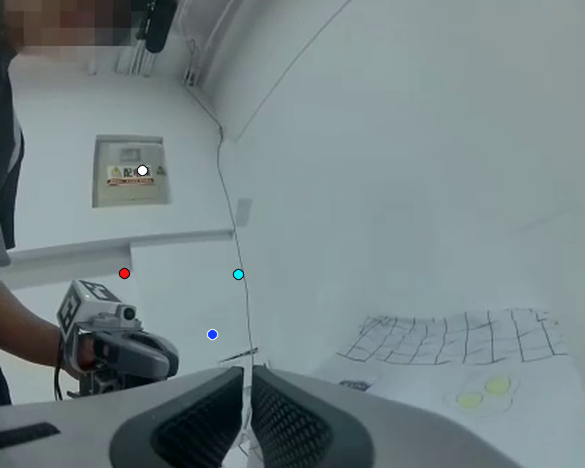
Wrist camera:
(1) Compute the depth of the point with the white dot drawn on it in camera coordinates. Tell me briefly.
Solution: The depth is 1124 millimetres.
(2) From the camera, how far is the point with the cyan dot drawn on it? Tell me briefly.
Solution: The point with the cyan dot drawn on it sits about 1299 millimetres away.
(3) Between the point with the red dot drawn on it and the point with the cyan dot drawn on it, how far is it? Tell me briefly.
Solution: Just about 699 millimetres.
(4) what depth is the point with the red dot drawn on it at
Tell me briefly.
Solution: 936 millimetres or so.
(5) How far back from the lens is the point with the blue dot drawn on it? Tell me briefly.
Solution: The point with the blue dot drawn on it sits about 1042 millimetres away.
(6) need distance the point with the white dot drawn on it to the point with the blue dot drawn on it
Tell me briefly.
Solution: About 1120 millimetres, straight-line.
